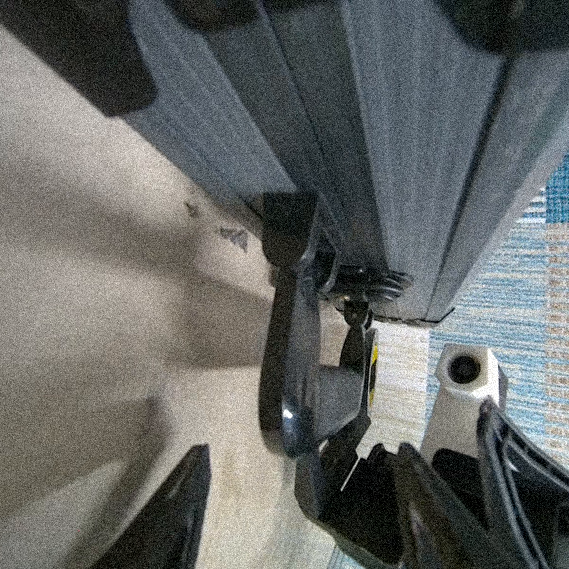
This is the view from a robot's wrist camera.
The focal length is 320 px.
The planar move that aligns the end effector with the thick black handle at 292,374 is 0 centimeters left and 3 centimeters up.
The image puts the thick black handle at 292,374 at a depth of 8 centimeters.
